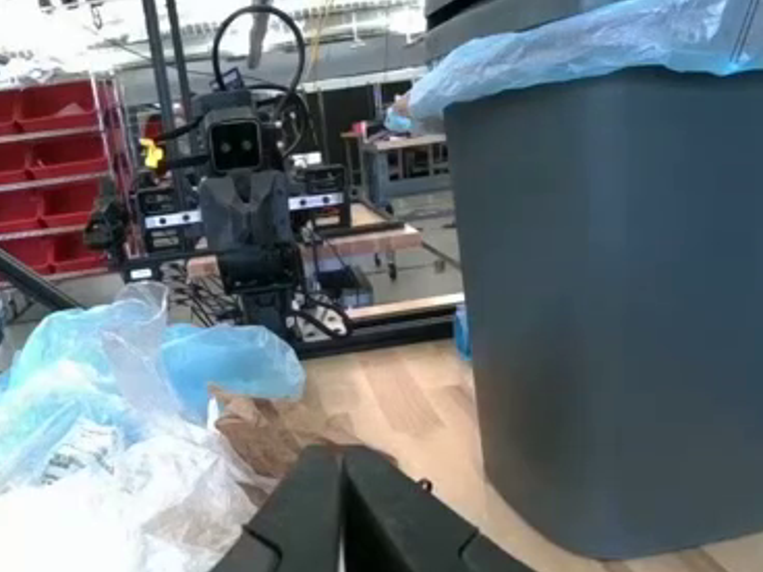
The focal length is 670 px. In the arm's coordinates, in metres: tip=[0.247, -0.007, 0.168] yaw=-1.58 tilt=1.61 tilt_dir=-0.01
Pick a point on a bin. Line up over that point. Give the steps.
Bin: at (689, 204)
Where the gripper would land: below the picture
Offset right in the picture ≈ 0.165 m
Offset up in the picture ≈ 0.200 m
Picture right, in the arm's axes = (cos(yaw), sin(yaw)) = (cos(-1.58), sin(-1.58)) = (-0.009, -1.000)
Picture up, in the arm's axes = (-sin(yaw), cos(yaw)) = (1.000, -0.009)
Move = offset right · picture right + offset up · picture up = 0.165 · (-0.009, -1.000) + 0.200 · (1.000, -0.009) = (0.199, -0.167) m
New position = tip + move = (0.247, -0.007) + (0.199, -0.167) = (0.446, -0.174) m
Length of the move = √(0.199² + (-0.167)²) = 0.260 m
Already lined up (within 0.02 m)? 0.260 ≥ 0.02, so no
